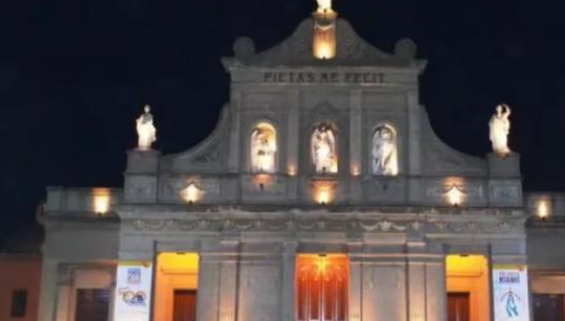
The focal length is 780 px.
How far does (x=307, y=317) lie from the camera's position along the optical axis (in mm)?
32688

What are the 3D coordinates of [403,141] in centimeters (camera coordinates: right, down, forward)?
(500, -78, 3205)

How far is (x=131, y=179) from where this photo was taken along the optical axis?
32061 mm

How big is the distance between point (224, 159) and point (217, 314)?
6292mm

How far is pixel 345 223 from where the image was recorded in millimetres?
30999

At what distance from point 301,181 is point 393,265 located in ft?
16.4

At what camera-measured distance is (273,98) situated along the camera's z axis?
107 feet

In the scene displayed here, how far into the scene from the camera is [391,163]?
1268 inches

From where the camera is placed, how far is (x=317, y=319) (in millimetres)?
32699

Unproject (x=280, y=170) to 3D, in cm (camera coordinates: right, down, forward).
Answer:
(-6, 43, 3196)

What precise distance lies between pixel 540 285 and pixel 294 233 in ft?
36.4

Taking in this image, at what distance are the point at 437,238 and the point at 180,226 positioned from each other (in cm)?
1036

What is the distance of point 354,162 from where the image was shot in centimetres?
3179

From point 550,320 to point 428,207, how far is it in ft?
25.5

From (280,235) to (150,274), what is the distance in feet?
17.7

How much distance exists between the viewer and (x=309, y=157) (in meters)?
32.1

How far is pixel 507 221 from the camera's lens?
101 ft

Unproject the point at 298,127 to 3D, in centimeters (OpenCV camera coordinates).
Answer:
(67, -138, 3219)
